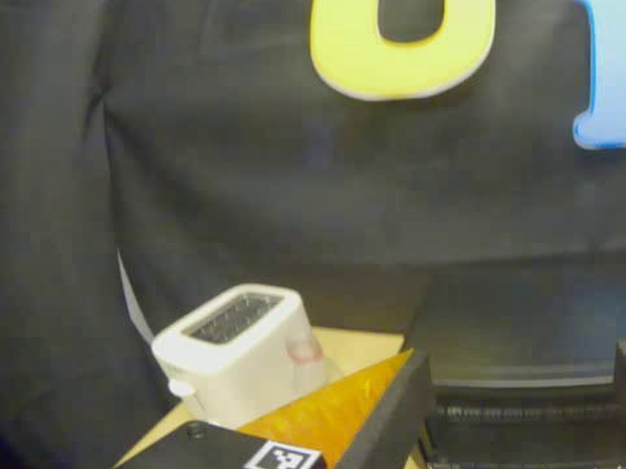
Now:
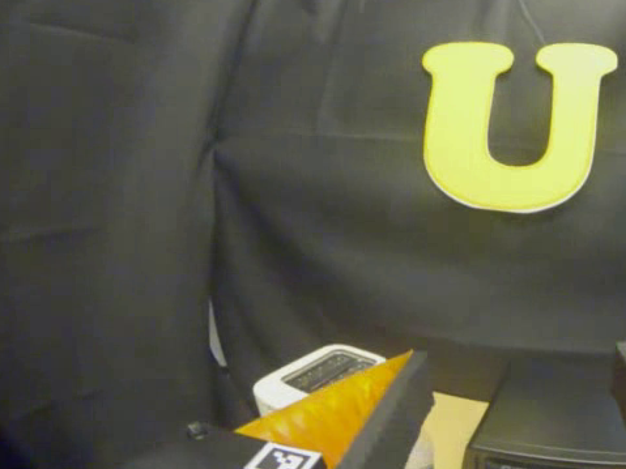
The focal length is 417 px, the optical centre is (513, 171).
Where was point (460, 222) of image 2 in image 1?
[360, 125]
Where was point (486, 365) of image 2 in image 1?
[409, 283]
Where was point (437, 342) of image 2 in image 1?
[357, 271]
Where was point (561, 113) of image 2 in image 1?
out of view
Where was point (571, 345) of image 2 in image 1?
[506, 251]
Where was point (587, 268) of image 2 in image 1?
[507, 157]
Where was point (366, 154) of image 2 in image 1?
[252, 68]
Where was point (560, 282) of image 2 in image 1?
[479, 177]
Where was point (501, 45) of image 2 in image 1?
out of view
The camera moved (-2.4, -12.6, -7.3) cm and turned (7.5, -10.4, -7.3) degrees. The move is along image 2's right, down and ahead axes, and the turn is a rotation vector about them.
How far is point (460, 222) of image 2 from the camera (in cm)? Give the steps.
Same point in image 1: (360, 125)
Lens distortion: too large to triangulate
Depth by eye ≈ 72.7 cm
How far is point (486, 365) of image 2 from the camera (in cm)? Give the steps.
Same point in image 1: (409, 283)
Lens distortion: too large to triangulate
Depth by eye ≈ 73.0 cm
